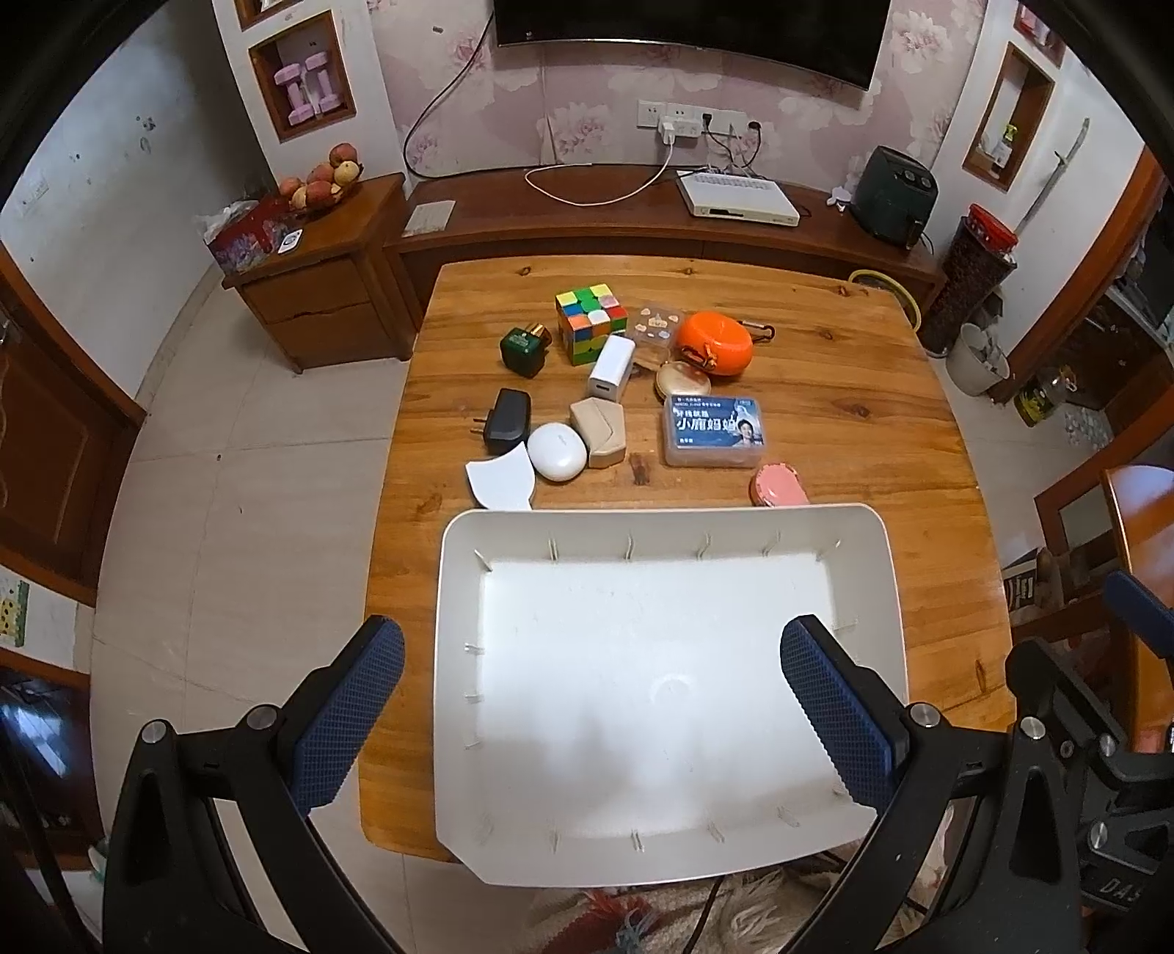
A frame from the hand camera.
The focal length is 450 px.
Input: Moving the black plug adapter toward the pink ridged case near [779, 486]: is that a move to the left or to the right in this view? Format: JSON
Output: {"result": "right"}
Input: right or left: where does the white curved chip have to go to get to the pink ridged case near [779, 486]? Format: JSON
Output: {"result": "right"}
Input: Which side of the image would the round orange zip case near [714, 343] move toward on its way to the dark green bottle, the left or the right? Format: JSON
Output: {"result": "left"}
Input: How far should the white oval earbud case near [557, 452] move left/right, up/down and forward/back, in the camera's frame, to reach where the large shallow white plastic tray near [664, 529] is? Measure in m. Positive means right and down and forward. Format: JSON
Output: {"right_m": 0.078, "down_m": 0.058, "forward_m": -0.061}
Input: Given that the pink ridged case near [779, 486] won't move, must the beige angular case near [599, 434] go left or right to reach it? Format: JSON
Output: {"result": "right"}
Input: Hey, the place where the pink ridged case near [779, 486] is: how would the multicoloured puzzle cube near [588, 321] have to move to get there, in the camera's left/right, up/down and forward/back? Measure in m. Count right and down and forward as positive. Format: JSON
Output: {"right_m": 0.164, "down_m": 0.150, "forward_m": -0.025}
